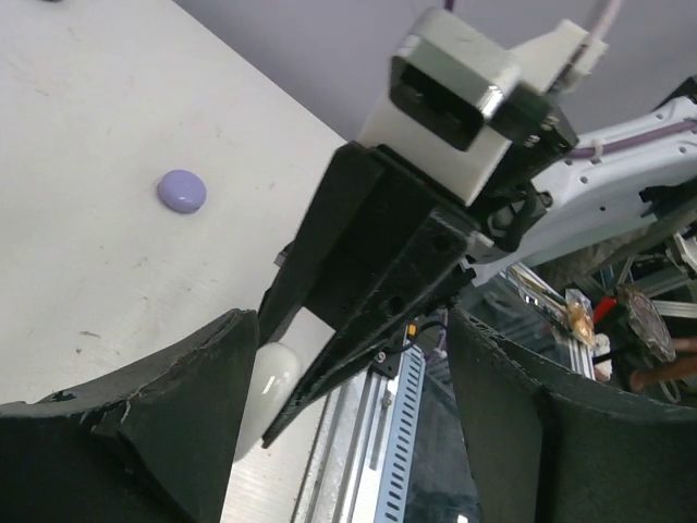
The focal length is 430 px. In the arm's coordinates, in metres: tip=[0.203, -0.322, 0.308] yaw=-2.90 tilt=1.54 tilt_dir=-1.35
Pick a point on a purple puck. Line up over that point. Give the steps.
Purple puck: at (180, 187)
Spot straight below the gripper: (296, 356)
Error right in the image ≈ -0.050 m
Error up in the image ≈ 0.266 m
Image right, in the arm's axes = (cos(yaw), sin(yaw)) = (cos(-2.90), sin(-2.90)) = (-0.971, -0.239)
Image up, in the arm's axes = (-sin(yaw), cos(yaw)) = (0.239, -0.971)
Move = error right × image right + error up × image up = -0.050 × (-0.971, -0.239) + 0.266 × (0.239, -0.971) = (0.112, -0.246) m
Goal = tip + move = (0.203, -0.322) + (0.112, -0.246) = (0.315, -0.568) m
Length of the move = √(0.112² + (-0.246)²) = 0.270 m
Lined up before moving (within 0.02 m)? 0.270 ≥ 0.02, so no
